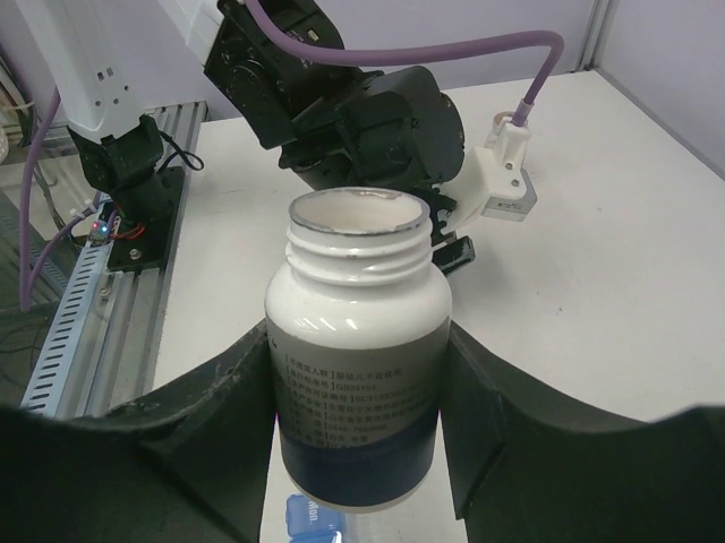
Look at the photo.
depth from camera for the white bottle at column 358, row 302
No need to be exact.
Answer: roughly 10 centimetres
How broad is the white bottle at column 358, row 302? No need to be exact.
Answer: roughly 4 centimetres
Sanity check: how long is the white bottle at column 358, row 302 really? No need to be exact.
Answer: roughly 9 centimetres
